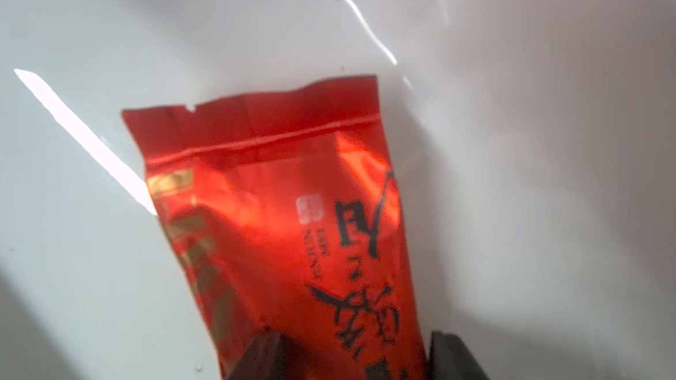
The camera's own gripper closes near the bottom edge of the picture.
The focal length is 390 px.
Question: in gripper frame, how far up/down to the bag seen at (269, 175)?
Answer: 40 mm up

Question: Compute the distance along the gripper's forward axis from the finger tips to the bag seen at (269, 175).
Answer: 15 mm

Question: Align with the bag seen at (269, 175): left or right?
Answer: left

